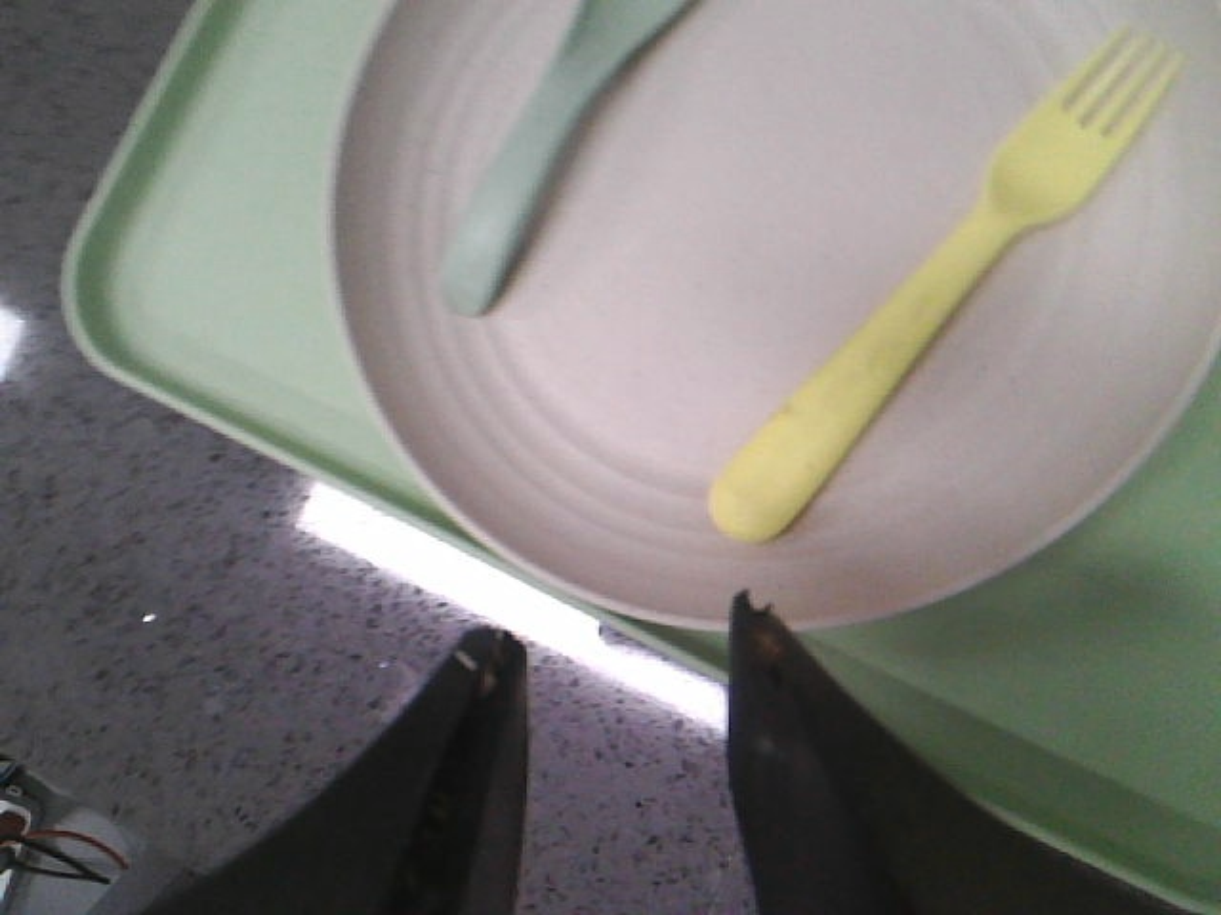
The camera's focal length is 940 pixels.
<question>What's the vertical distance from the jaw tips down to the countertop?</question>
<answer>To bring its tips level with the countertop, the hand must descend 14.2 centimetres.</answer>
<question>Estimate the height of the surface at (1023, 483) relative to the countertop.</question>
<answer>Relative to the countertop, the height of the surface at (1023, 483) is 2.3 centimetres.</answer>
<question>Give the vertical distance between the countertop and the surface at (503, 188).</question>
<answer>Measured up from the countertop, the surface at (503, 188) is at 1.6 centimetres.</answer>
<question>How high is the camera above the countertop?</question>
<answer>The lens's height over the countertop is 25.9 centimetres.</answer>
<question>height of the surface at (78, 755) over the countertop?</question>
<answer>The surface at (78, 755) is 0.0 centimetres above the countertop.</answer>
